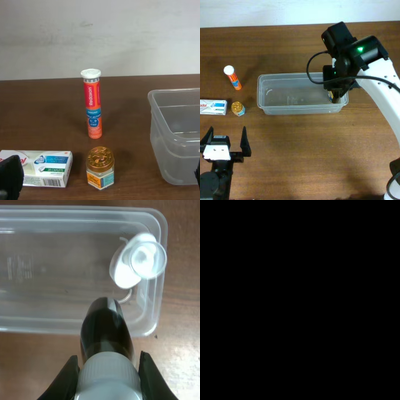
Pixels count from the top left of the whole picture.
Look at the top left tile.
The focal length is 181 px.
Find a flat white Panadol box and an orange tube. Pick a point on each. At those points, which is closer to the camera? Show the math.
Flat white Panadol box: at (36, 168), depth ≈ 26.2 cm
Orange tube: at (92, 105), depth ≈ 31.7 cm
Compare the depths: 26.2 < 31.7
Answer: flat white Panadol box
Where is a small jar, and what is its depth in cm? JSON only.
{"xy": [100, 166], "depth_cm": 24.0}
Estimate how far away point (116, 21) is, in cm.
54.2
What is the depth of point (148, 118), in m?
0.414
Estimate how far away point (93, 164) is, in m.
0.243
